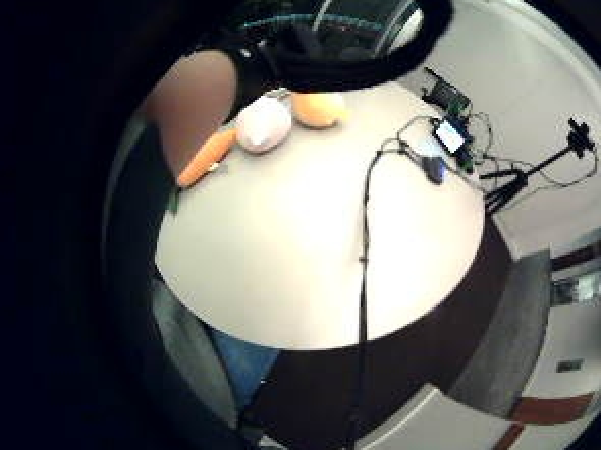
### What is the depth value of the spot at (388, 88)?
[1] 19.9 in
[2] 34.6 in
1

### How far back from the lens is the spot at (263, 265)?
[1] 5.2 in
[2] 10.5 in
2

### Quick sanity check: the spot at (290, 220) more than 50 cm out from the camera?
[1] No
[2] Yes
1

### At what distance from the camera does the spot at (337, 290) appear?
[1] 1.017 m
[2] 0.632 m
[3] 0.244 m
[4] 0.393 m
3

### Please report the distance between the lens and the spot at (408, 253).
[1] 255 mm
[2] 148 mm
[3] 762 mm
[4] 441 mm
1

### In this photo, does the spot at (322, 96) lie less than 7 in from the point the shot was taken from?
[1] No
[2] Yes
1

